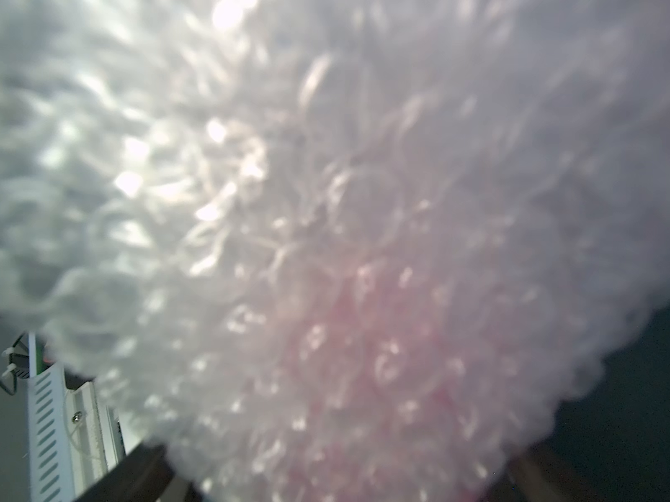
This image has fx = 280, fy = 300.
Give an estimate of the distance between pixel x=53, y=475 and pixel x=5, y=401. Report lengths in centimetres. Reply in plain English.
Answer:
Roughly 13 centimetres.
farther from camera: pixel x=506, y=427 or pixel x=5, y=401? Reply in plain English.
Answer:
Pixel x=5, y=401 is the farther one.
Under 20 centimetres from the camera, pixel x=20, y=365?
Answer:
no
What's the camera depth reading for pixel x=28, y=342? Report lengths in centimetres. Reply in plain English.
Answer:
Pixel x=28, y=342 sits about 36 centimetres away.
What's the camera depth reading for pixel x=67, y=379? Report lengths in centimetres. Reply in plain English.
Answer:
Depth: 33 centimetres.
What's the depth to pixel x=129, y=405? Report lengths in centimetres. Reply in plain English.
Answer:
8 centimetres.
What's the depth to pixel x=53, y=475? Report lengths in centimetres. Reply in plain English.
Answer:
28 centimetres.
